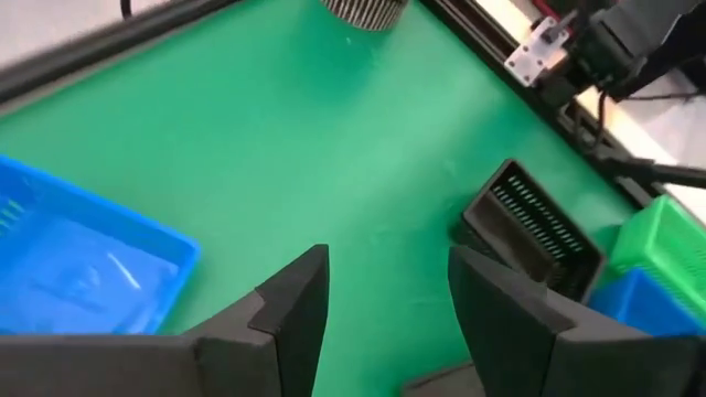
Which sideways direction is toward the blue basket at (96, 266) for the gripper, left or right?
Left

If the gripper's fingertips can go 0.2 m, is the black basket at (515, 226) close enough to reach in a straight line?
No

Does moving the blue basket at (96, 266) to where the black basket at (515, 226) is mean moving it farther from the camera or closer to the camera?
Farther

